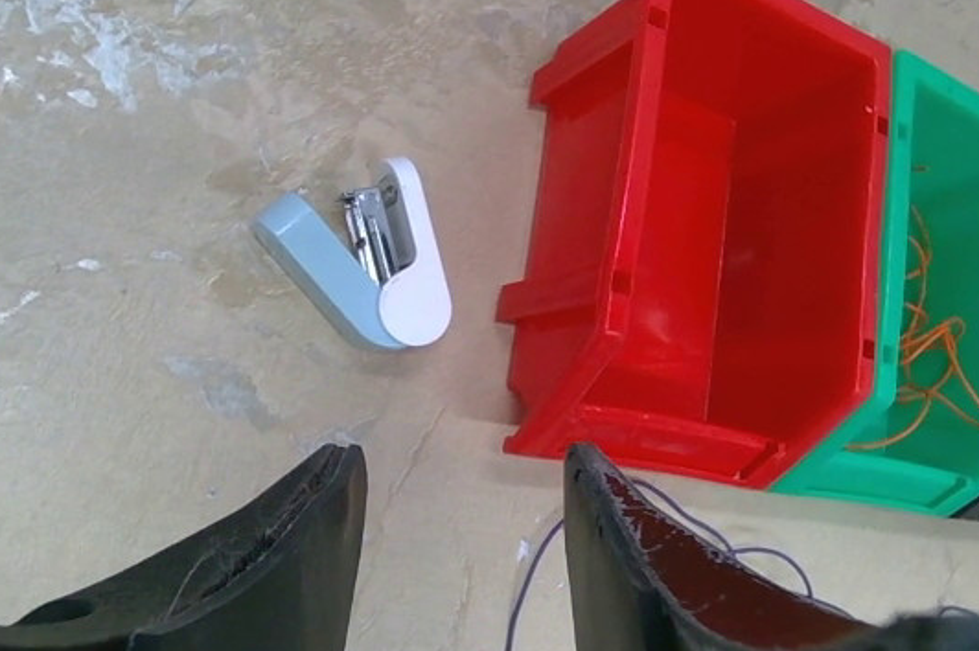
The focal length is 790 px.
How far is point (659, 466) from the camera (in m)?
0.298
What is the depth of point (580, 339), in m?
0.249
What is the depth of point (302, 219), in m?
0.252
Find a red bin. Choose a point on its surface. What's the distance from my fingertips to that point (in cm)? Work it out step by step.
Where the fingertips would meet: at (461, 461), depth: about 14.8 cm
Red bin: at (689, 309), depth: about 35.3 cm
Forward = object depth - fingertip depth = 35.3 - 14.8 = 20.5 cm
Right of the fingertips: about 9.1 cm
Down from the fingertips: about -3.3 cm
Straight-line distance = sqrt(forward^2 + right^2 + down^2) = sqrt(20.5^2 + 9.1^2 + (-3.3)^2) = 22.7 cm
